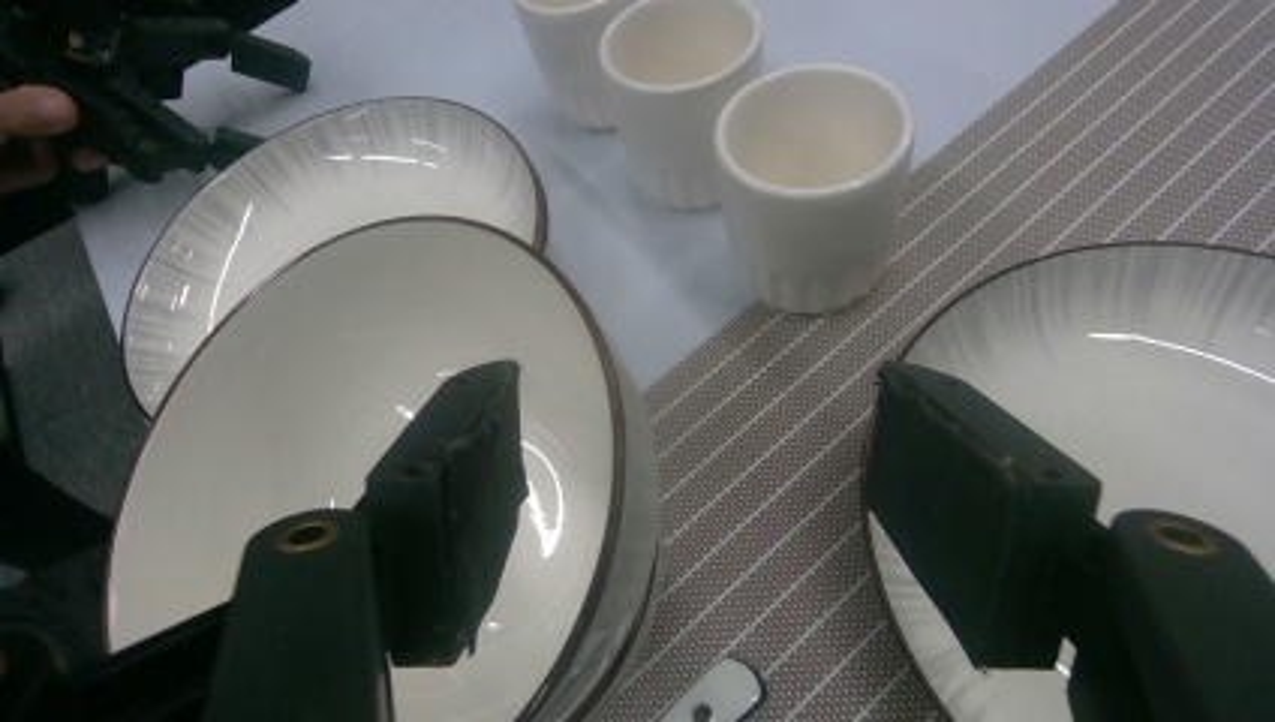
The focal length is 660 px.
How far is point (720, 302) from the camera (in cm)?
26.7
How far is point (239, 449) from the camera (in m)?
0.170
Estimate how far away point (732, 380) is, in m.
0.249
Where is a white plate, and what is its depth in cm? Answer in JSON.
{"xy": [395, 157], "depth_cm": 31.6}
